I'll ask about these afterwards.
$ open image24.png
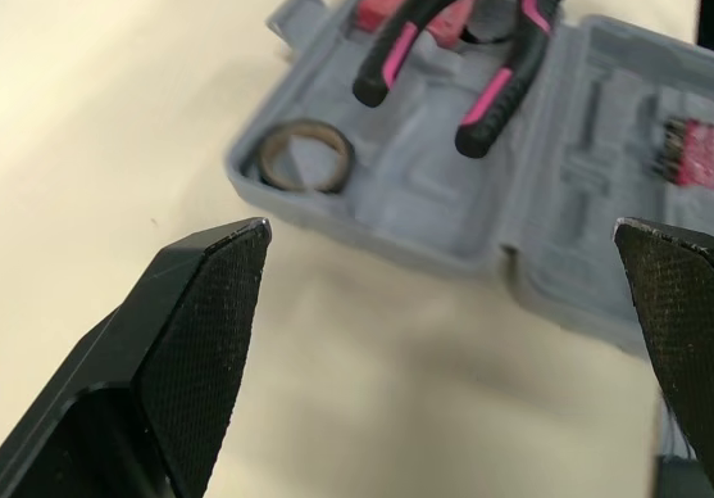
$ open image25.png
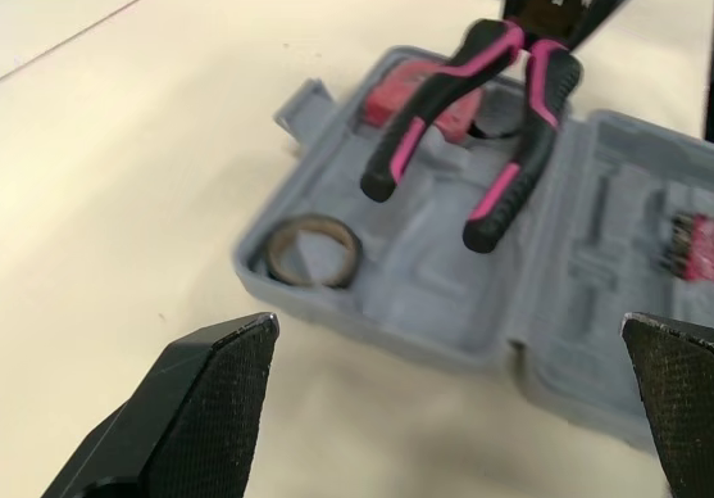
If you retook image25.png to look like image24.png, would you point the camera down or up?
down
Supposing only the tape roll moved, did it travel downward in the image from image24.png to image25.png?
yes
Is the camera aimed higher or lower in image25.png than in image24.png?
higher
